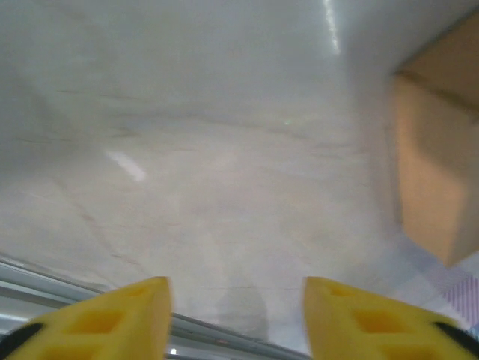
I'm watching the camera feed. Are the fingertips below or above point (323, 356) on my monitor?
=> above
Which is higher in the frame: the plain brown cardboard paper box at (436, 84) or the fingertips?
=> the plain brown cardboard paper box at (436, 84)
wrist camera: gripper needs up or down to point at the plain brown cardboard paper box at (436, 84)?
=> up
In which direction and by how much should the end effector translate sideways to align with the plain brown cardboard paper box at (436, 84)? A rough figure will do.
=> right 82 mm
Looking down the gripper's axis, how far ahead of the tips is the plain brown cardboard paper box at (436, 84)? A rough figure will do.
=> 56 mm
